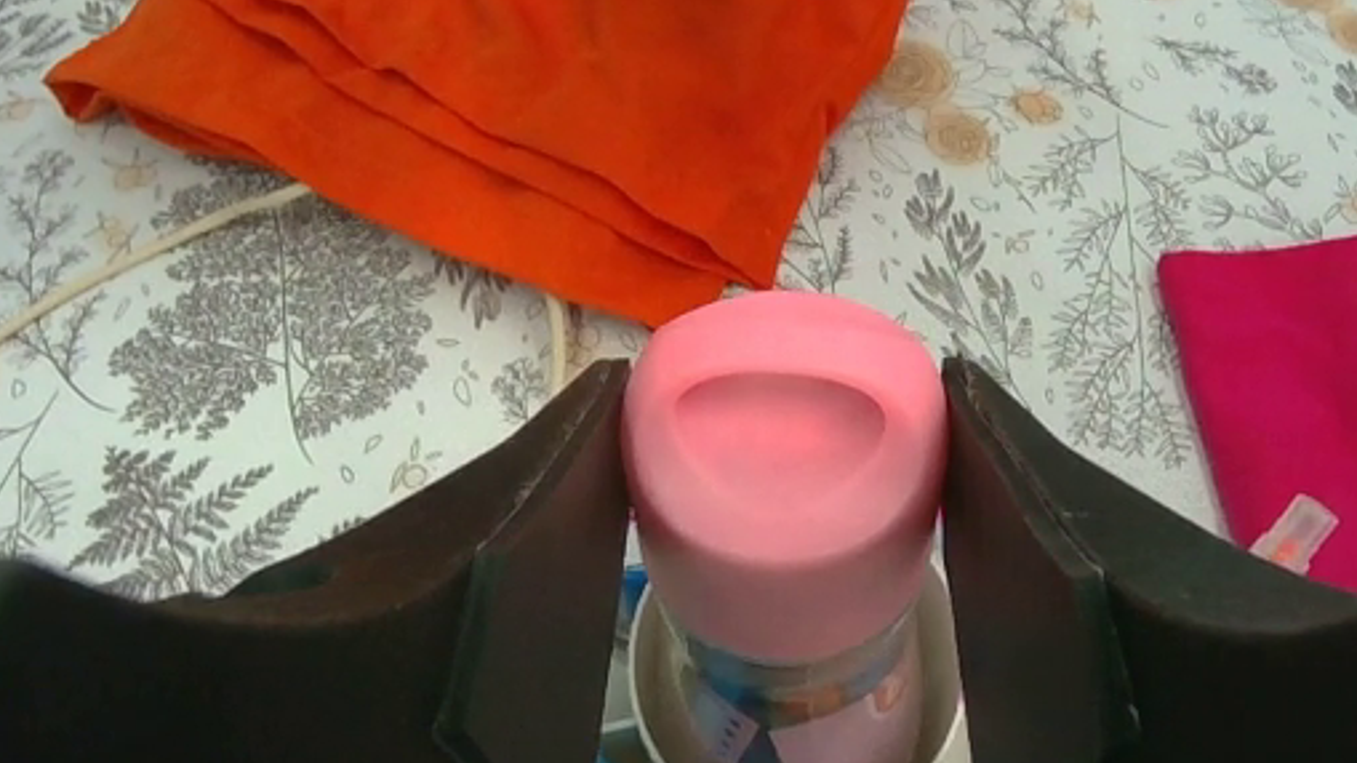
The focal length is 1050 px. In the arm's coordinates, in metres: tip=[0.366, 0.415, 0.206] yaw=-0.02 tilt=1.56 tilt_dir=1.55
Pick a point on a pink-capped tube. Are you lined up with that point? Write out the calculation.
Pink-capped tube: at (785, 460)
Where the gripper would land if it went straight down: (788, 386)
Gap right in the image ≈ -0.002 m
Gap up in the image ≈ -0.022 m
Image right, in the arm's axes = (cos(yaw), sin(yaw)) = (cos(-0.02), sin(-0.02)) = (1.000, -0.020)
Image up, in the arm's axes = (-sin(yaw), cos(yaw)) = (0.020, 1.000)
Move = gap right · image right + gap up · image up = -0.002 · (1.000, -0.020) + (-0.022) · (0.020, 1.000) = (-0.002, -0.022) m
Goal = tip + move = (0.366, 0.415) + (-0.002, -0.022) = (0.364, 0.393) m
Distance to move = √((-0.002)² + (-0.022)²) = 0.022 m
Lined up (within 0.02 m)? 0.022 ≥ 0.02, so no
